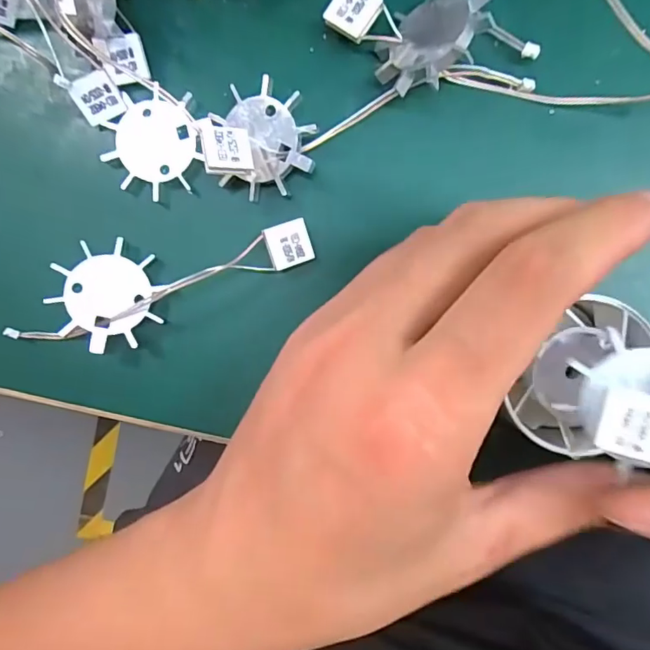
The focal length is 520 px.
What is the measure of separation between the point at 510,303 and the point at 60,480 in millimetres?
760

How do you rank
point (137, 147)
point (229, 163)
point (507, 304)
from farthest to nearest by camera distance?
point (137, 147) → point (229, 163) → point (507, 304)

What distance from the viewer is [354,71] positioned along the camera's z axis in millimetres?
191

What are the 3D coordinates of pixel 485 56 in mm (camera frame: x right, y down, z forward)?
(58, -98, 189)

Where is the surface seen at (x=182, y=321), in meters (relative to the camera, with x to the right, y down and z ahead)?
(-0.054, -0.001, 0.198)

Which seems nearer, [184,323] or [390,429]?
[390,429]

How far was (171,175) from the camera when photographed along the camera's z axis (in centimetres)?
19.1

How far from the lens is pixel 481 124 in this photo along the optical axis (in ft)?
0.64

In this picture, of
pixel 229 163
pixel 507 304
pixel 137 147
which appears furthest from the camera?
pixel 137 147

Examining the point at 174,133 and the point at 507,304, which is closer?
the point at 507,304

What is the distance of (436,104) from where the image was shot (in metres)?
0.19

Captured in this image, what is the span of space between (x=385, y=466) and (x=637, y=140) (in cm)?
15.7

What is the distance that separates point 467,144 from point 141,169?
4.81 inches

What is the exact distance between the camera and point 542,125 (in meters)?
0.19

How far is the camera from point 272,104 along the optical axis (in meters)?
0.18

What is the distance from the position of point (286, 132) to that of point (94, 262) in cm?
8.2

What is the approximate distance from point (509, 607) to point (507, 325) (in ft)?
0.88

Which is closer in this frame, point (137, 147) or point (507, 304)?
point (507, 304)

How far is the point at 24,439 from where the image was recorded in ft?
2.18

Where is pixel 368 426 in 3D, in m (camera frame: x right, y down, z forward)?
(0.010, 0.023, 0.117)

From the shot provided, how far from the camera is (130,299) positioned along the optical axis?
188 mm

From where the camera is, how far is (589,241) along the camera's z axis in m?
0.12

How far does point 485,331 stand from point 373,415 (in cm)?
3.1
